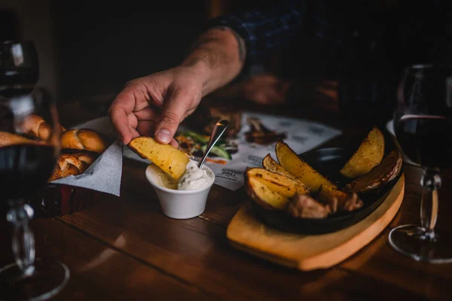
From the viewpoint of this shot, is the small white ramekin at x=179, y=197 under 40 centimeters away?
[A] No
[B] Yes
[A]
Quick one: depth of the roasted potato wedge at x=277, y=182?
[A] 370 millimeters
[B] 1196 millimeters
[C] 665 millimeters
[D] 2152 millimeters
[C]
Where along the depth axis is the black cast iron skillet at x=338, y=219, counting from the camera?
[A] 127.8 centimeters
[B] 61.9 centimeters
[B]
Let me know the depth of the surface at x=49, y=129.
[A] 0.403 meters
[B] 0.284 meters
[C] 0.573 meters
[C]
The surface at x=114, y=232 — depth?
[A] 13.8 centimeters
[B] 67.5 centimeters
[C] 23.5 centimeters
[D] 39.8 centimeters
[B]
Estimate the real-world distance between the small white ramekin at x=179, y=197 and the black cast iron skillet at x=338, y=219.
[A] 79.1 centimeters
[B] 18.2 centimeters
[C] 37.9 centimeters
[B]
